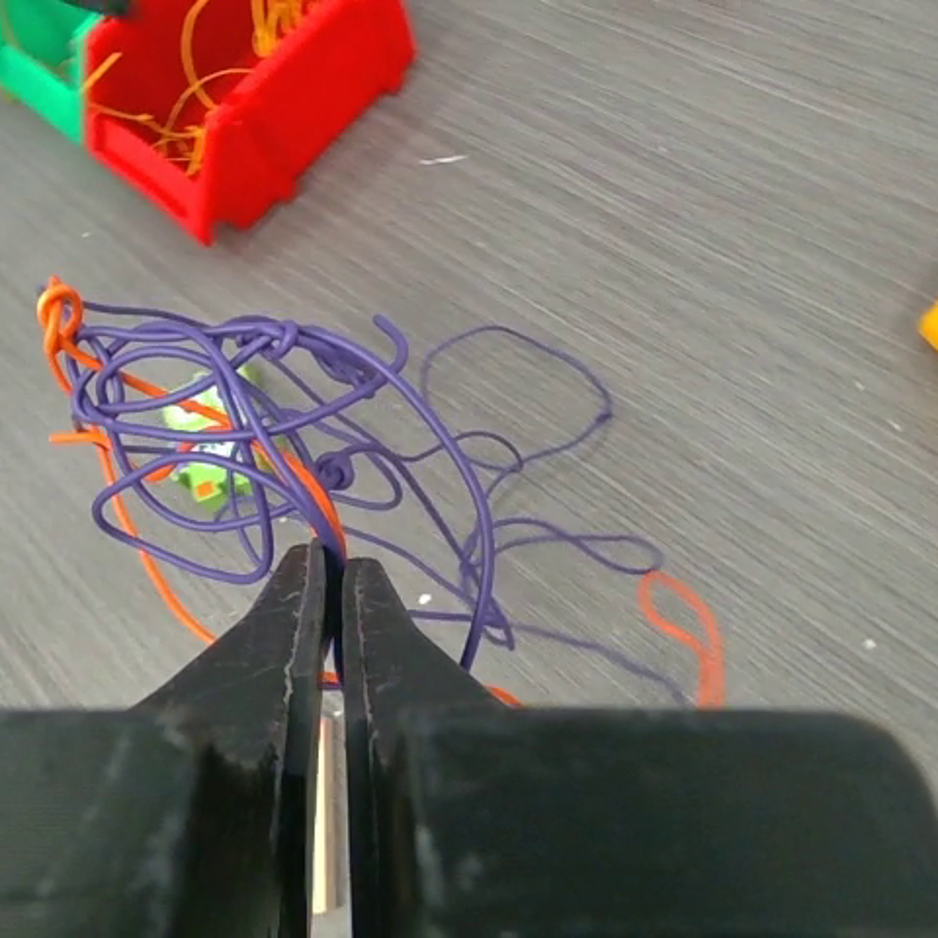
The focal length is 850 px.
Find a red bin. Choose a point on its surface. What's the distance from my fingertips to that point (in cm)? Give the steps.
Where the fingertips would meet: pixel (333, 568), depth ~ 14.9 cm
Red bin: pixel (280, 102), depth ~ 42.9 cm
Forward = object depth - fingertip depth = 42.9 - 14.9 = 28.0 cm
Right of the fingertips ~ -3.3 cm
Down from the fingertips ~ -20.5 cm
Straight-line distance = sqrt(forward**2 + right**2 + down**2) = sqrt(28.0**2 + (-3.3)**2 + (-20.5)**2) = 34.9 cm
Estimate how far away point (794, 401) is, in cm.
35.8
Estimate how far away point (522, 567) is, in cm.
36.7
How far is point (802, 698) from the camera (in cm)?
31.8
